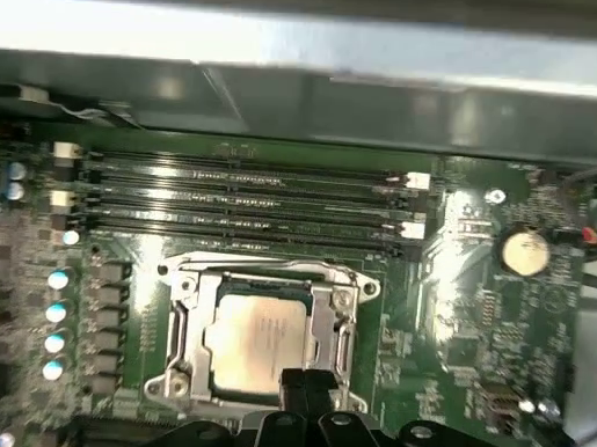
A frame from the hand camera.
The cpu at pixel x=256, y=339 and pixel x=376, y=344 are 5.6 cm apart.
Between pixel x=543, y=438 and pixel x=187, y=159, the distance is 21.0 cm.
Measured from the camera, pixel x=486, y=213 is 21.3 cm away.
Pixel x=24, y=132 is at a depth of 20.4 cm.
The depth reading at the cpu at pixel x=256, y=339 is 20.5 cm.
